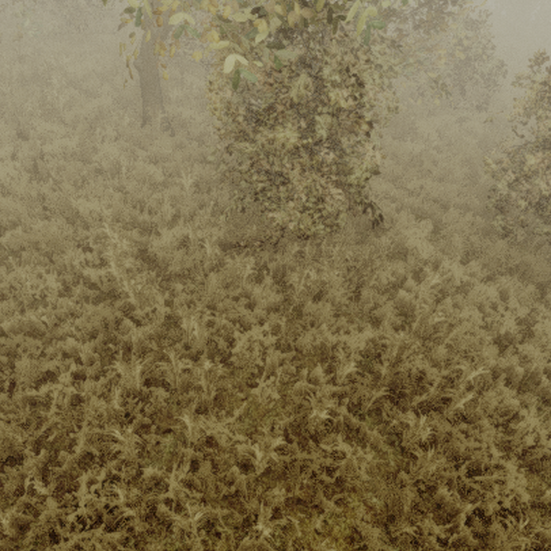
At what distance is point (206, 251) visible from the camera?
668 cm

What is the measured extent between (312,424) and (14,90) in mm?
8979

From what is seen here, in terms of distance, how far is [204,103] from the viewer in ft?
35.5

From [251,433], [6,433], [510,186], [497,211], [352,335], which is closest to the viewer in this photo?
[6,433]

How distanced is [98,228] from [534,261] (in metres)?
7.42

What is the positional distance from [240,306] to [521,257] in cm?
515

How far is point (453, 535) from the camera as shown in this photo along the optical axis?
4.73 m

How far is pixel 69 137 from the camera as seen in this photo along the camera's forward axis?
891 cm

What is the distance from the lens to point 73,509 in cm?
447

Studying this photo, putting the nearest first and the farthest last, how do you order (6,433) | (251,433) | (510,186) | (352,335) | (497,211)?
1. (6,433)
2. (251,433)
3. (352,335)
4. (510,186)
5. (497,211)

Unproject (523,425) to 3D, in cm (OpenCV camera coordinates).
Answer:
(307, 185, 539)

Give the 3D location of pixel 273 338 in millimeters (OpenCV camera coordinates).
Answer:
(-22, 835, 5825)

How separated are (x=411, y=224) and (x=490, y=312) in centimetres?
206

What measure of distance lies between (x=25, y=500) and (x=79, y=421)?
875 millimetres

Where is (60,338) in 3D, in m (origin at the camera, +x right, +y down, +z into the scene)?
(-2.94, 0.86, 6.01)

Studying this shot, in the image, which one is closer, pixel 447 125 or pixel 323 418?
pixel 323 418

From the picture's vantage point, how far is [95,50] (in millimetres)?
12078

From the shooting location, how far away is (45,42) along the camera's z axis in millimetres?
12002

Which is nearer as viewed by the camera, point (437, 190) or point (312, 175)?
point (312, 175)

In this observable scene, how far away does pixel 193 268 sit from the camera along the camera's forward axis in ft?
22.7

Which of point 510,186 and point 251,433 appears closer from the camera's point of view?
point 251,433

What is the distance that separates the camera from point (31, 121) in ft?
29.5

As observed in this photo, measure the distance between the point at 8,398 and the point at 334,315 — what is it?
450 centimetres
